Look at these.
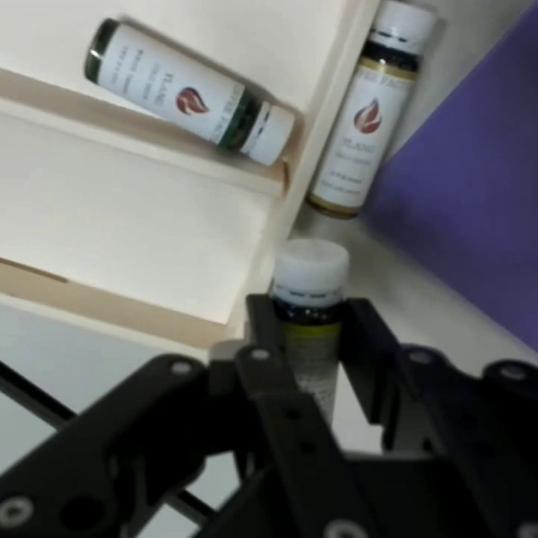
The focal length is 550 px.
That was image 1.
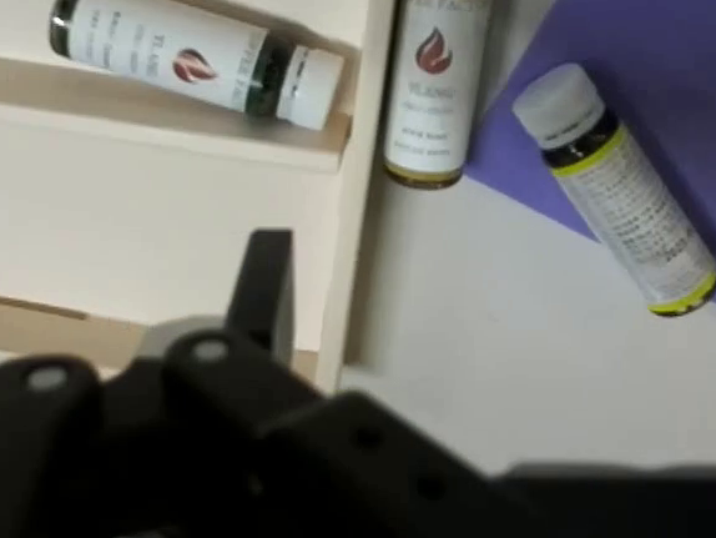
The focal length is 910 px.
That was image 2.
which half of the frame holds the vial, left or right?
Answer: right
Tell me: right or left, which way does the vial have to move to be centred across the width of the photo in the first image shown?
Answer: right
